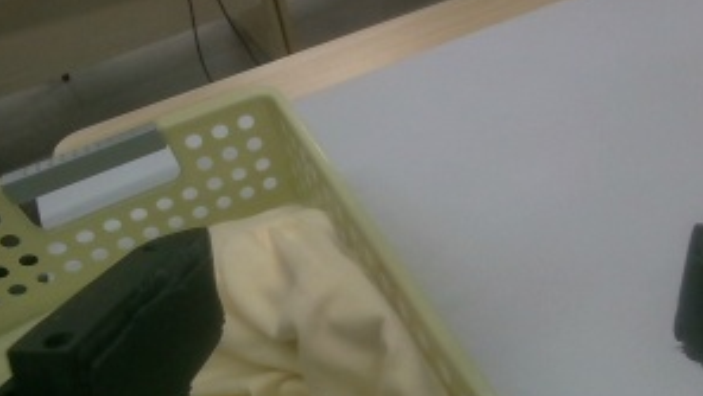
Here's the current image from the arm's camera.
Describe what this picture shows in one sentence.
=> A gripper's dark jaws are seen over a table, with one of them above a green plastic basket that has pale yellow fabric inside.
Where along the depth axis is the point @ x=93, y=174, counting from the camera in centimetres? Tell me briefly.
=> Roughly 28 centimeters.
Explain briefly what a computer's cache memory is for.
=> It keeps frequently used data close to the processor so it can be reached faster than from main memory.
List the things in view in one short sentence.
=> There is a green basket with holes, pale yellow fabric, a light grey tabletop with a wooden edge, dark gripper jaws and some thin cables.
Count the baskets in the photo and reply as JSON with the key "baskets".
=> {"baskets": 1}
